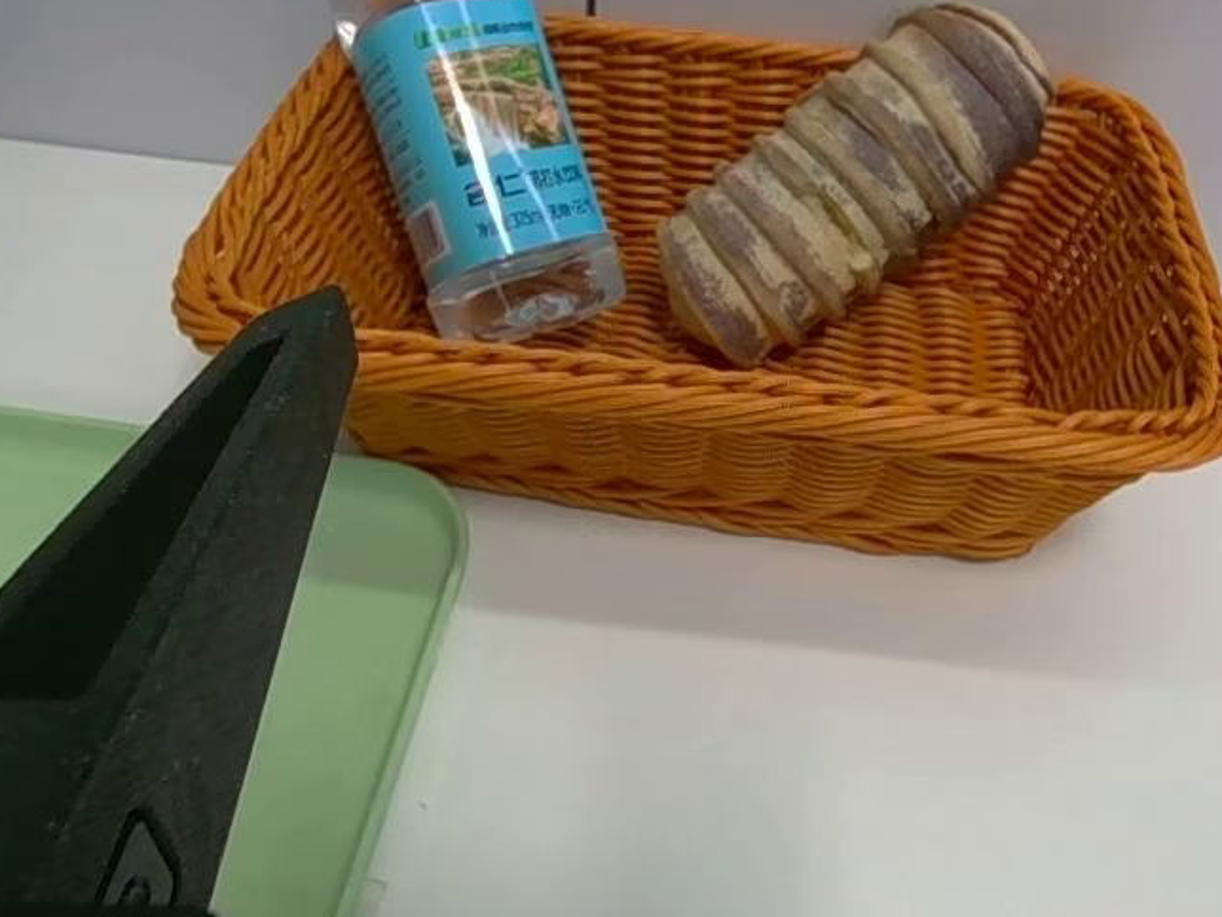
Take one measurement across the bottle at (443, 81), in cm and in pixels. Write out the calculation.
Actual size ≈ 6.0 cm
Edges: (369, 106), (548, 47)
Size in the image = sqrt((548 - 369)^2 + (106 - 47)^2) = 188 px
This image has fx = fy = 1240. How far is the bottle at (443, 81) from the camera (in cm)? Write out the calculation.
Distance from the camera = focal length * actual size / size in the image = 1240 * 6.0 / 188 = 39.6 cm
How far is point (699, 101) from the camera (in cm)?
45.5
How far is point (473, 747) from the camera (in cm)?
33.4
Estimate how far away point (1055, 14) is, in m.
0.443
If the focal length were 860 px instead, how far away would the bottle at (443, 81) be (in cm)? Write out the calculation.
Distance from the camera = focal length * actual size / size in the image = 860 * 6.0 / 188 = 27.4 cm
